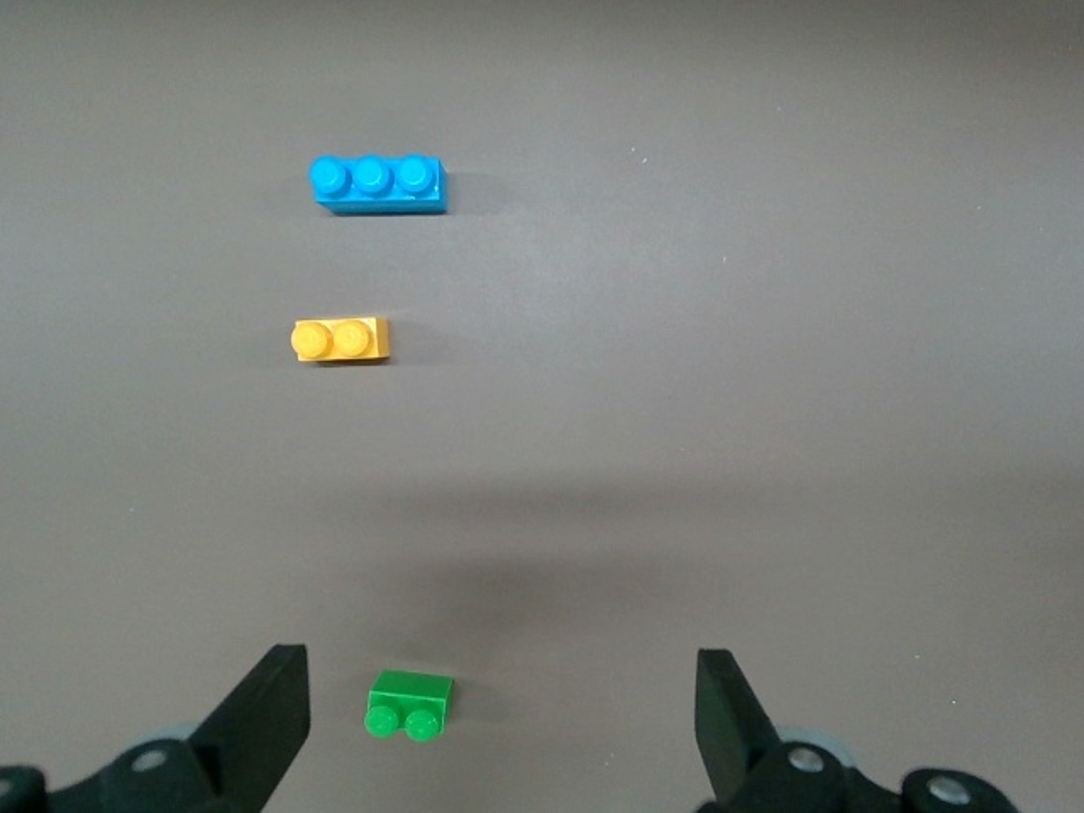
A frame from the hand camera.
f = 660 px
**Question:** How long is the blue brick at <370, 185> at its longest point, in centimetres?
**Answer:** Around 10cm, longest side.

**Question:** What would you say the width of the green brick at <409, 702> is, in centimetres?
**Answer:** Probably around 6cm.

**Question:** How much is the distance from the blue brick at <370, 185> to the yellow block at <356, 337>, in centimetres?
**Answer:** approx 11cm

